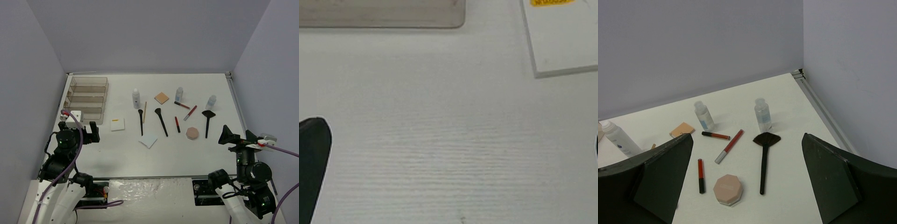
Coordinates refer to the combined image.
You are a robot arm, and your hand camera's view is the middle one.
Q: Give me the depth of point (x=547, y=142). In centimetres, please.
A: 36.0 centimetres
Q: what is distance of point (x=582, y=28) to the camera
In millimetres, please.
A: 372 millimetres
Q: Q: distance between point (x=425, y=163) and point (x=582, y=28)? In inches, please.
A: 6.7 inches
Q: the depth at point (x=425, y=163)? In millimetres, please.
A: 360 millimetres
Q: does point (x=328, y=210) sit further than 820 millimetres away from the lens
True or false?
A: False
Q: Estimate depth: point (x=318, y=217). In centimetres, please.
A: 35.4 centimetres
